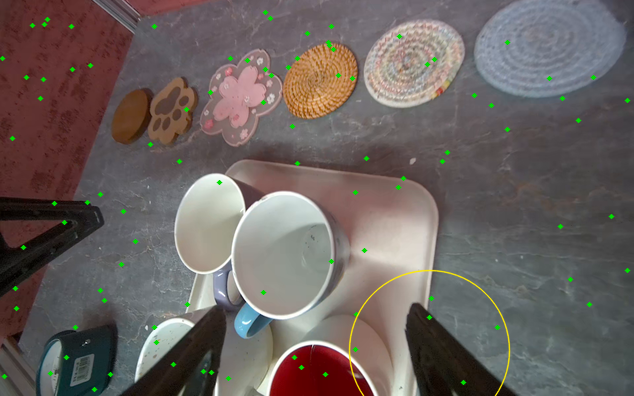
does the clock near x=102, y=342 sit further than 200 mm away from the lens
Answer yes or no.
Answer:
yes
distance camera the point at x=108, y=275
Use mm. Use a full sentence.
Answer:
From the viewpoint of this photo, the point at x=108, y=275 is 382 mm away.
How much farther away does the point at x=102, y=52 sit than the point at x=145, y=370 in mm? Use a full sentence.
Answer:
The distance from the camera to the point at x=102, y=52 minus the distance to the point at x=145, y=370 comes out to 347 mm.
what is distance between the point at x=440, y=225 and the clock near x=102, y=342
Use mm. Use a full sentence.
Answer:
Going straight from the point at x=440, y=225 to the clock near x=102, y=342 covers 480 mm.
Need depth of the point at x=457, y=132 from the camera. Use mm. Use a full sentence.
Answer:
The camera's distance to the point at x=457, y=132 comes out to 229 mm.
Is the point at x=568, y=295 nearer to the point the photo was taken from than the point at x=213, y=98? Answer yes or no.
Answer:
yes
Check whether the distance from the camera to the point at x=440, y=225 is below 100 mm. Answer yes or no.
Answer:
no
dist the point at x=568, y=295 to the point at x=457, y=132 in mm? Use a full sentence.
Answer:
The estimated distance from the point at x=457, y=132 to the point at x=568, y=295 is 153 mm.
